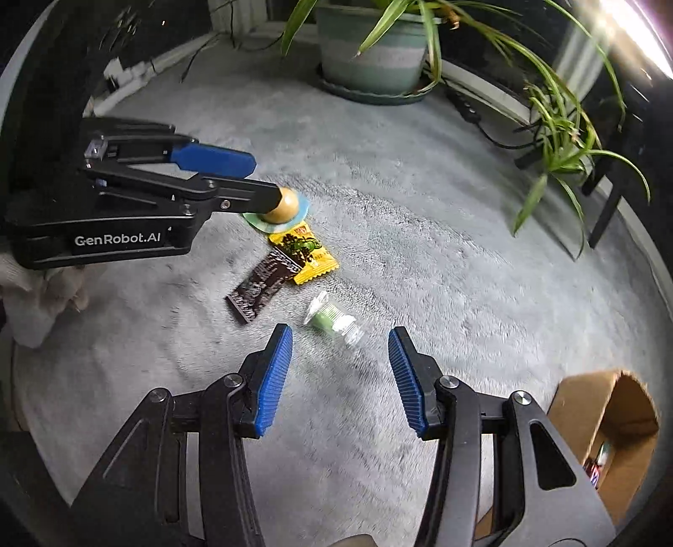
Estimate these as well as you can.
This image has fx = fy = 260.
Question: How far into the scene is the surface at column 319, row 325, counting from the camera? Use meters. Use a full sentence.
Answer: The range from the camera to the surface at column 319, row 325 is 0.152m.

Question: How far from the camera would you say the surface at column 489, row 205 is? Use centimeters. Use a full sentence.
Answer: The distance from the camera to the surface at column 489, row 205 is 19.5cm.

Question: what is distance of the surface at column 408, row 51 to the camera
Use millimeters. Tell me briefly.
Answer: The surface at column 408, row 51 sits 192mm from the camera.

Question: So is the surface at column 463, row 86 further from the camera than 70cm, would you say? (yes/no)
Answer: no

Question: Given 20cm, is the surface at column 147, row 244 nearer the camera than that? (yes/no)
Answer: yes

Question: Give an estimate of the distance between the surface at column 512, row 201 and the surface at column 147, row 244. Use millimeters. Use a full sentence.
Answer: Going straight from the surface at column 512, row 201 to the surface at column 147, row 244 covers 268mm.

